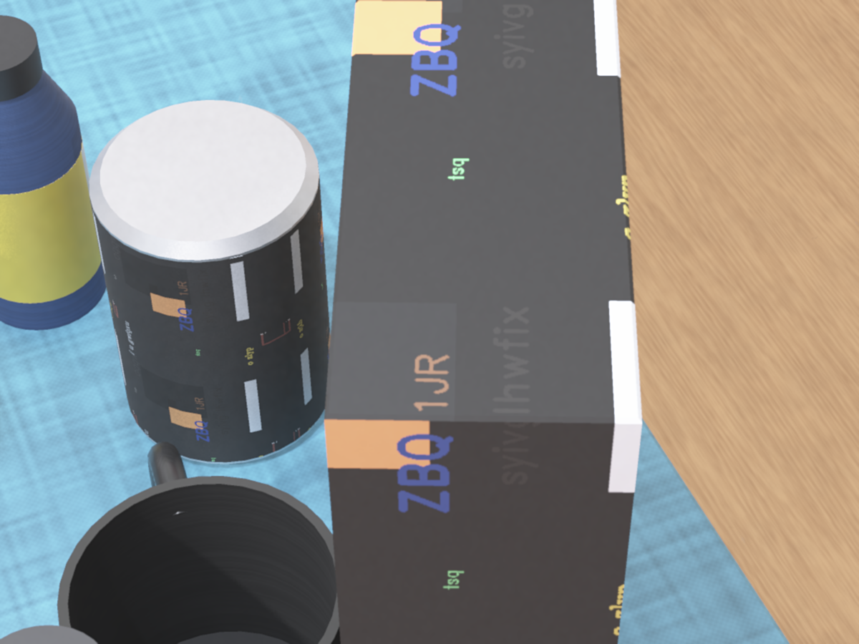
**For the log: distance between the can at x=215, y=277 and the mug at x=202, y=565? Use inches.**
approx. 3.5 inches

**For my depth test, please say which of the mug at x=202, y=565 and pixel x=92, y=150 is the farther object.**
pixel x=92, y=150

**Could you estimate how far the can at x=215, y=277 is from the camera? Use inches.**
approx. 24.7 inches

**Pixel x=548, y=128 closer than pixel x=247, y=552? Answer yes or no.**
yes

**How far is pixel x=92, y=150 located from pixel x=136, y=199? Use inches.**
approx. 7.3 inches

**Tell me the distance between the camera and pixel x=136, y=199. Use inches.**
approx. 25.0 inches

